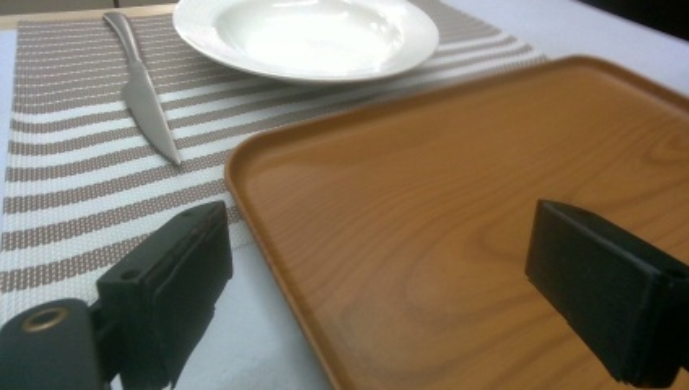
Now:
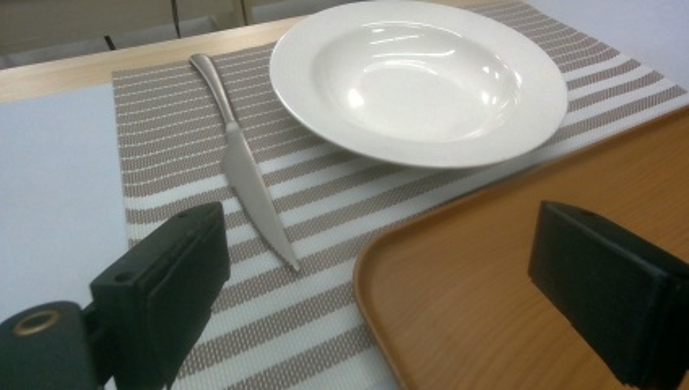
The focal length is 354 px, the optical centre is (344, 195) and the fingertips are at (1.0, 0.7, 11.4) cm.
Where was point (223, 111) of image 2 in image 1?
[130, 54]
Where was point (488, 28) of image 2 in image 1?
out of view
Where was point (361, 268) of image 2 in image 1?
[234, 162]
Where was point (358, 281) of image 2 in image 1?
[230, 171]
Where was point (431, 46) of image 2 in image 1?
[327, 9]
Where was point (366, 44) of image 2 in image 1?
[271, 7]
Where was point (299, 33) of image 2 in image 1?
out of view
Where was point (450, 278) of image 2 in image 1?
[321, 172]
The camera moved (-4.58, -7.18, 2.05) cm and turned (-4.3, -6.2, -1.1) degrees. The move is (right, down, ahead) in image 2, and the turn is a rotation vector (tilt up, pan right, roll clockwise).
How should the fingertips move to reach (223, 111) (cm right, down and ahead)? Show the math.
Match in image 1: (130, 54)
Lens distortion: small
Corrected for the turn = (130, 54) rotated by (4.3, 6.2, 1.1) degrees = (176, 28)
Shift in y = 28 - 111 = -83 px
Pixels from centre = 28 - 195 = -167 px
Depth = (focal length · move down - pixels from centre · move ahead) / shift = (354 · (-7.18) - (-167) · 2.05) / (-83) = (-2541.72 - (-342.35)) / (-83) = -2199.37 / (-83) = 26.5 cm
Right of the camera = (x - centre x) · depth / focal length = (223 - 344) · 26.5 / 354 = -9.1 cm
Down from the camera = (y - centre y) · depth / focal length = (111 - 195) · 26.5 / 354 = -6.3 cm
From the fingertips = (right, down, depth) - fingertips = (-9.1, -6.3, 26.5) - (1.0, 0.7, 11.4) = (-10.1, -7.0, 15.1) cm
Between the fingers? no
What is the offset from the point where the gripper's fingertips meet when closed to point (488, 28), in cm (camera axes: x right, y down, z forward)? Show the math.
Match in image 1: out of view, so can't triangulate
Depth ≈ 29.9 cm
Right of the camera = (x - centre x) · depth / focal length = (488 - 344) · 29.9 / 354 = 12.2 cm
Down from the camera = (y - centre y) · depth / focal length = (28 - 195) · 29.9 / 354 = -14.1 cm
From the fingertips = (right, down, depth) - fingertips = (12.2, -14.1, 29.9) - (1.0, 0.7, 11.4) = (11.2, -14.8, 18.5) cm
Between the fingers? no
